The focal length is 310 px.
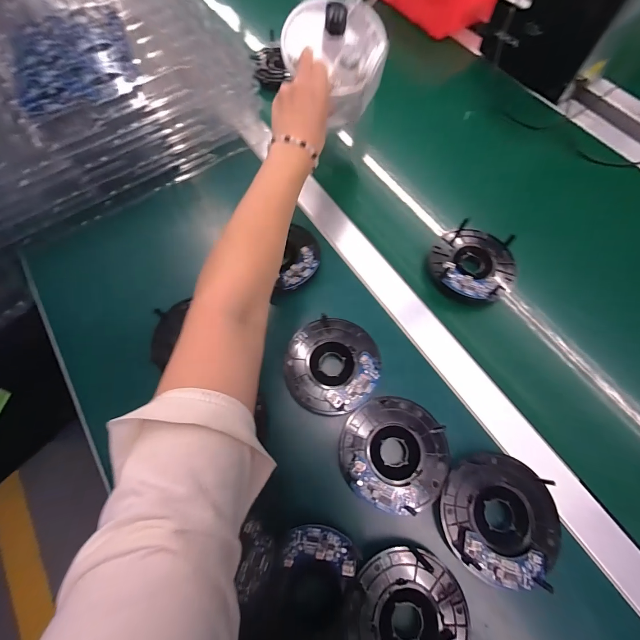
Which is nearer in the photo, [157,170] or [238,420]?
[238,420]

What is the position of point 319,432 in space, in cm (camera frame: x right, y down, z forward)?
(0.0, 11.5, 31.7)

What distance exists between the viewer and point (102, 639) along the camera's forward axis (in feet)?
0.383

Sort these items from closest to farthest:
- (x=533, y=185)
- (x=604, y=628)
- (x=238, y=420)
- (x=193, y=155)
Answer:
(x=238, y=420) → (x=604, y=628) → (x=193, y=155) → (x=533, y=185)

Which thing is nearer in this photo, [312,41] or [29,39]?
[312,41]

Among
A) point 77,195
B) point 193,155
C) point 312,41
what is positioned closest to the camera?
point 312,41

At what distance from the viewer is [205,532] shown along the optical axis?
0.142 m

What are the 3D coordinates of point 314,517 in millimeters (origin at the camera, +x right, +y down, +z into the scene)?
(-5, 185, 288)

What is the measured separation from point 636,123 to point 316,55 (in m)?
0.493

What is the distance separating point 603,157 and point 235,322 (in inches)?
24.12

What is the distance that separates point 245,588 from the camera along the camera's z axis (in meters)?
0.251

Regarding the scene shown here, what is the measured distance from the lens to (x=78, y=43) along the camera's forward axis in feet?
1.347

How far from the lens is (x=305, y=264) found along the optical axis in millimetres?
368

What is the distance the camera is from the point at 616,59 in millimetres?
910

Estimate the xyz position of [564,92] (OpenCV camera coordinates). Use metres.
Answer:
(0.379, -0.353, 0.476)

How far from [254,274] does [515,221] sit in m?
0.718

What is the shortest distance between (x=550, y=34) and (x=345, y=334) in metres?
0.544

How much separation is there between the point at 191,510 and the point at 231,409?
0.053m

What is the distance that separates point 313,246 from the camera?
38.5 cm

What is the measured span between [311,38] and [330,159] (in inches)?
6.20

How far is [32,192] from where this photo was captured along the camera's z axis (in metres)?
0.363

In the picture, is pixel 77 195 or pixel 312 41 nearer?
pixel 312 41

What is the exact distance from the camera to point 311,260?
14.66 inches
